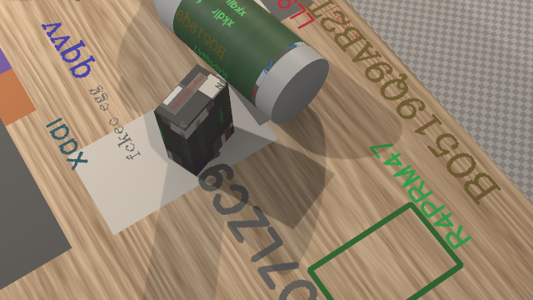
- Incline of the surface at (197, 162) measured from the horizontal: 90 degrees
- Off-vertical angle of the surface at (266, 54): 74 degrees
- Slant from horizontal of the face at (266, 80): 43 degrees
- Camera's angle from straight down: 28 degrees
